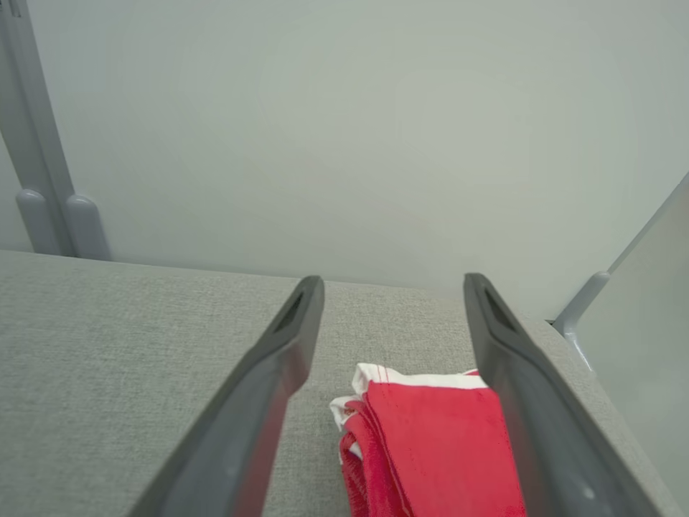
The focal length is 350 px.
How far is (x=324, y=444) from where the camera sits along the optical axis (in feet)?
0.681

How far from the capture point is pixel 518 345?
0.077m

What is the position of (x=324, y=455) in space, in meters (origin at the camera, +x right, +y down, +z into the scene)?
(-0.011, 0.112, 0.202)

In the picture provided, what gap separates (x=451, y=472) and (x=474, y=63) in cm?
47.8

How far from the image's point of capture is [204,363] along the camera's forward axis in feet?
0.768

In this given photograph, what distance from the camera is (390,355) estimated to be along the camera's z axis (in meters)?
0.268

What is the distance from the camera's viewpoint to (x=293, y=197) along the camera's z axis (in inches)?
22.06

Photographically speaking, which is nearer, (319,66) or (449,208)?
(319,66)

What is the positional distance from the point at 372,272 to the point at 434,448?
0.505 m

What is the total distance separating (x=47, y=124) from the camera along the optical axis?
479 millimetres

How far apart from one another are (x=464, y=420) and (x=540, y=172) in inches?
19.87

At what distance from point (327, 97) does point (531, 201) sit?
390 millimetres

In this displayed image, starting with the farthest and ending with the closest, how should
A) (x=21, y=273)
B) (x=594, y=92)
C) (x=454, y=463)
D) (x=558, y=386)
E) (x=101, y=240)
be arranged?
(x=101, y=240), (x=594, y=92), (x=21, y=273), (x=454, y=463), (x=558, y=386)

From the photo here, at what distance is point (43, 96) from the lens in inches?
17.96

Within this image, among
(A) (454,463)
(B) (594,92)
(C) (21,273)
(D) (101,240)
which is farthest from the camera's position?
(D) (101,240)

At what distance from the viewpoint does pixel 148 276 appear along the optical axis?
0.289 metres

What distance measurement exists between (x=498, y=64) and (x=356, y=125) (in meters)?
0.208

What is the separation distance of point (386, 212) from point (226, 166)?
25.3cm

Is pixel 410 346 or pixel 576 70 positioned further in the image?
pixel 576 70

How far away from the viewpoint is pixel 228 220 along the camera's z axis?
0.579 meters

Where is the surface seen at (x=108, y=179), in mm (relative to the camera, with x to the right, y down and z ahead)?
(-335, -112, 530)

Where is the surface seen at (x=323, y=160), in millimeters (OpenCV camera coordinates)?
(-30, -144, 524)

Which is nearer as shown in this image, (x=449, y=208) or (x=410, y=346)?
(x=410, y=346)
